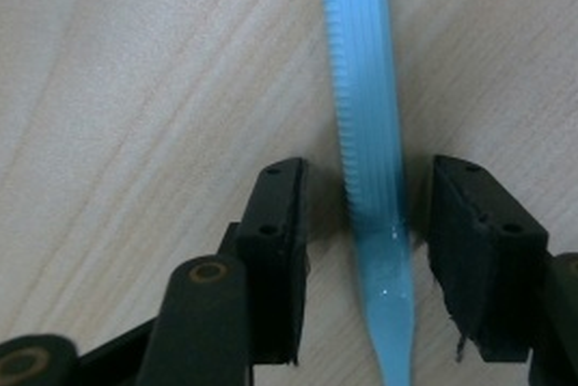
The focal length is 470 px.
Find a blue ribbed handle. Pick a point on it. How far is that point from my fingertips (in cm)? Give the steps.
Where the fingertips would meet: at (371, 192), depth ≈ 11.4 cm
Blue ribbed handle: at (384, 225), depth ≈ 10.9 cm
Ahead = object depth - fingertip depth = 10.9 - 11.4 = -0.5 cm
Right of the fingertips ≈ 0.3 cm
Down from the fingertips ≈ 0.7 cm
Straight-line distance = √(ahead² + right² + down²) = √((-0.5)² + 0.3² + 0.7²) = 0.9 cm
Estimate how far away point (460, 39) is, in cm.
10.0
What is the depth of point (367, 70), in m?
0.10
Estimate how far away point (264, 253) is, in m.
0.07
